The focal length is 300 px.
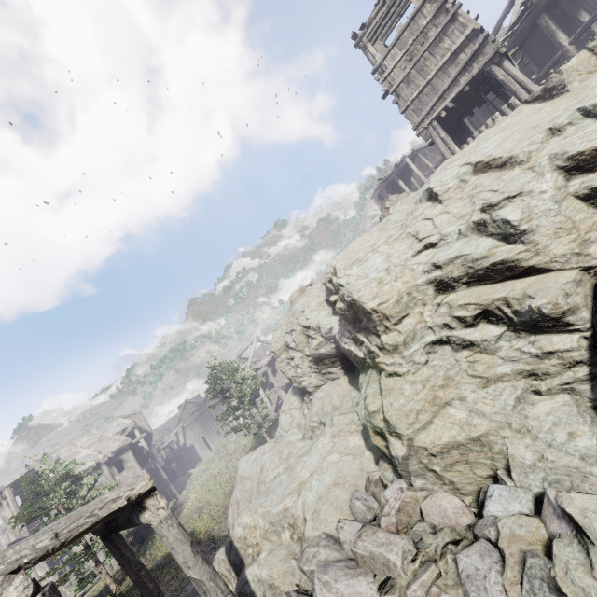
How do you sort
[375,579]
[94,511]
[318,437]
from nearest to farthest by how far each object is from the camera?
[375,579], [94,511], [318,437]

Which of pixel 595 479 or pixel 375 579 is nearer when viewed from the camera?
pixel 595 479

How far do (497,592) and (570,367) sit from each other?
338 centimetres

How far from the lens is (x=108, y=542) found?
28.7 feet

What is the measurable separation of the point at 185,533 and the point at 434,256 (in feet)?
26.1

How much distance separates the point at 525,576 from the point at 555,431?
212cm

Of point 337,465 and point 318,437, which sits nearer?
point 337,465

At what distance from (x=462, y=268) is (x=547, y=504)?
154 inches

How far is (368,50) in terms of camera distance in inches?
554

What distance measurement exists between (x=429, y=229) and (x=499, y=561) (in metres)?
5.82

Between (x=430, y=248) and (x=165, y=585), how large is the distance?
17.6 metres

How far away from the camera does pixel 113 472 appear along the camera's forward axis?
25266 mm

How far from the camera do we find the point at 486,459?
5199 mm

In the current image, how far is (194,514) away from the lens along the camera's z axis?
67.2 feet

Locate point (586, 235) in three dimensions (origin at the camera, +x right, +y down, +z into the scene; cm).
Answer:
(488, -107, 506)

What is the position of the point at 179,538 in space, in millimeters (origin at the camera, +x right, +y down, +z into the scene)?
(-2451, 4951, 6152)

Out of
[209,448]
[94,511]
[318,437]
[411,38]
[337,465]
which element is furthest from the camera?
[209,448]

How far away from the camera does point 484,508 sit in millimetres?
4574

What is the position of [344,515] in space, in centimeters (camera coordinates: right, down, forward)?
(111, 523, 720)

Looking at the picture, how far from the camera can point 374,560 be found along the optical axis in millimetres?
4707

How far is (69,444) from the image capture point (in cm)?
2791

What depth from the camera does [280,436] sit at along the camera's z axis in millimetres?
15328

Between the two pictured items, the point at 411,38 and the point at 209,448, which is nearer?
the point at 411,38
